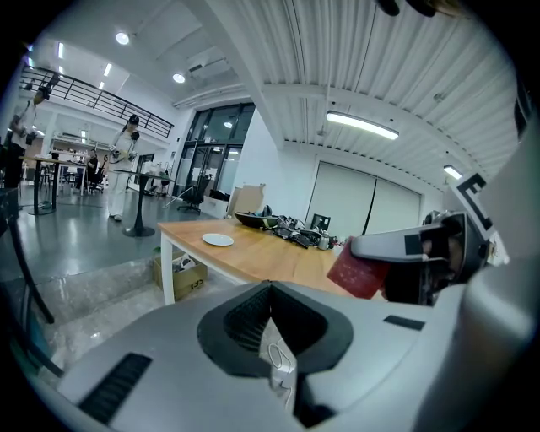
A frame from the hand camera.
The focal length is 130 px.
> Quick one: depth of the spot at pixel (313, 189) (m)?
3.42
> Quick one: depth of the spot at pixel (233, 142) (m)?
4.19
> Quick one: depth of the spot at pixel (195, 110) (m)?
4.51
> Quick one: depth of the spot at pixel (177, 269) (m)?
1.10
